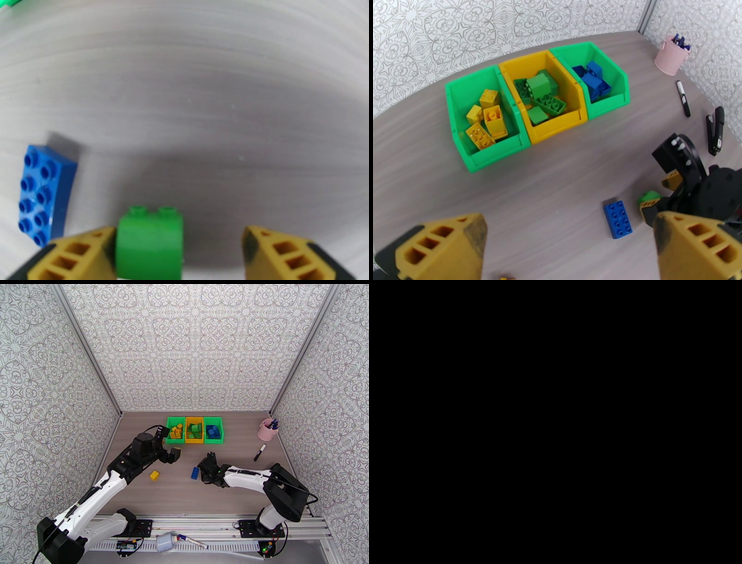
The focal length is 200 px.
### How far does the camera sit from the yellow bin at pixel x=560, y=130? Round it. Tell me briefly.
That's 35 centimetres.

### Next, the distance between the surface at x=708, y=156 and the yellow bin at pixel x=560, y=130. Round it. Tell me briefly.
About 41 centimetres.

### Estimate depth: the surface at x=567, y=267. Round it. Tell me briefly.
About 26 centimetres.

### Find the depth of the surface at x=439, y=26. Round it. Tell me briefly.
Roughly 33 centimetres from the viewpoint.

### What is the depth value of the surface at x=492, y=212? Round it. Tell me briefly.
The surface at x=492, y=212 sits about 29 centimetres away.

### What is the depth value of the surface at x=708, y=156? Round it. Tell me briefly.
About 41 centimetres.

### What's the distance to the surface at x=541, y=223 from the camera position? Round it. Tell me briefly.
29 centimetres or so.

